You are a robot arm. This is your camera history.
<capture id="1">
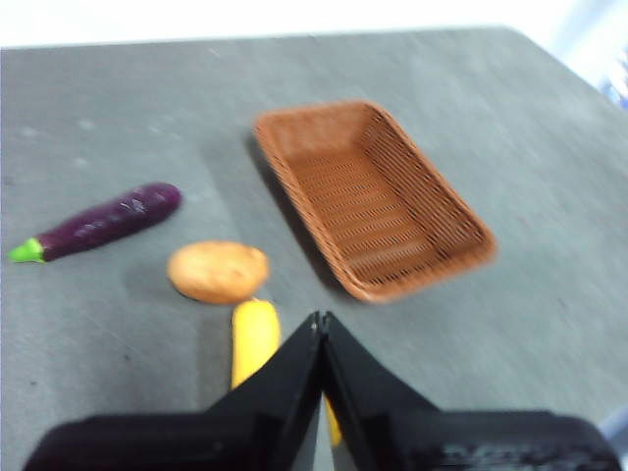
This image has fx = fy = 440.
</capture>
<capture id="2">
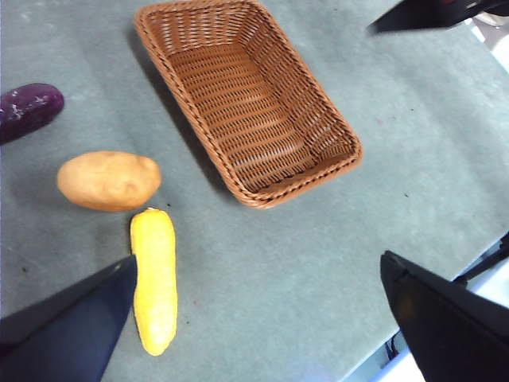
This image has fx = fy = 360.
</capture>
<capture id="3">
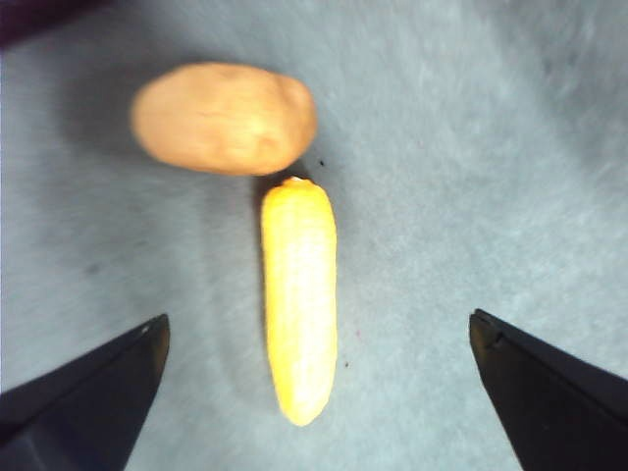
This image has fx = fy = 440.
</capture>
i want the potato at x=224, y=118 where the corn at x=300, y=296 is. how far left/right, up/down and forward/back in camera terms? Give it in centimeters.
Right by 3.6 centimeters, then down by 9.0 centimeters, then forward by 1.9 centimeters.

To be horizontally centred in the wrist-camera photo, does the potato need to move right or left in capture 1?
Right.

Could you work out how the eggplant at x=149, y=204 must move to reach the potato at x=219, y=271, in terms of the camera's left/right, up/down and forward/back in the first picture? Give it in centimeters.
Right by 8.8 centimeters, then down by 6.8 centimeters, then back by 6.3 centimeters.

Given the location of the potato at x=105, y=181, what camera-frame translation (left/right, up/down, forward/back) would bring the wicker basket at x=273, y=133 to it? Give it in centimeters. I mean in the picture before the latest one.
Left by 16.3 centimeters, then down by 7.1 centimeters, then back by 16.1 centimeters.

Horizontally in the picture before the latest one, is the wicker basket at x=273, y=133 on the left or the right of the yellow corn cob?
Right.

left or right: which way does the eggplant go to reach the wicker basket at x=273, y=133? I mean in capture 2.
Right.

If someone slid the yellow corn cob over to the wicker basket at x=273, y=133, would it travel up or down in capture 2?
Up.

